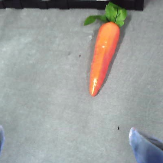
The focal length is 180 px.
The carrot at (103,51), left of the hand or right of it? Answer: I'd say right.
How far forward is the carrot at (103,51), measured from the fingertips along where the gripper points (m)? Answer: 0.218 metres.
